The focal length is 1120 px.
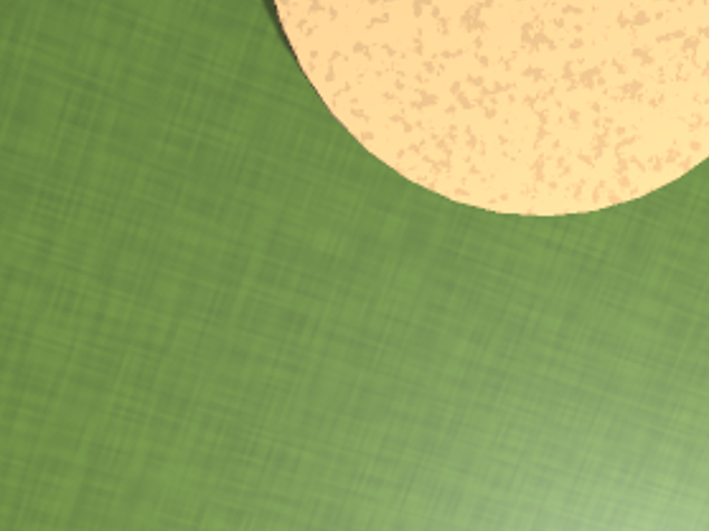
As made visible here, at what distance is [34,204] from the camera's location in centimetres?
19.5

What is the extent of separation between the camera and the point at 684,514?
0.23 m

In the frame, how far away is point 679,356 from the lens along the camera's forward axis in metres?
0.22

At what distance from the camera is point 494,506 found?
21.9 cm

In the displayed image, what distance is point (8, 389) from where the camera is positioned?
20.0cm

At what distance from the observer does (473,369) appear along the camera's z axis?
21.3cm
